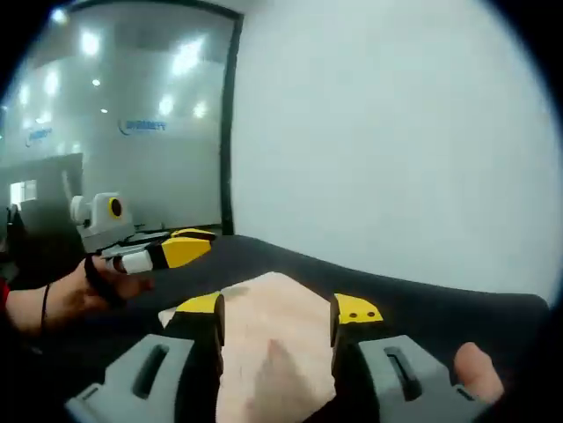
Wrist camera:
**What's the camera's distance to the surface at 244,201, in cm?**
It's 83.6cm away.

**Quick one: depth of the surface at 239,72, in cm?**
Estimated at 80.4cm.

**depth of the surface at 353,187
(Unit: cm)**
45.0cm, roughly.

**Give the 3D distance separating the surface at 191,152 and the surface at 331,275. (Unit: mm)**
They're about 805mm apart.

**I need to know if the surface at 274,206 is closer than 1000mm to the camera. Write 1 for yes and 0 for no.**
1

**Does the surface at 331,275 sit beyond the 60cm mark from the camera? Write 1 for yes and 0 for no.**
0

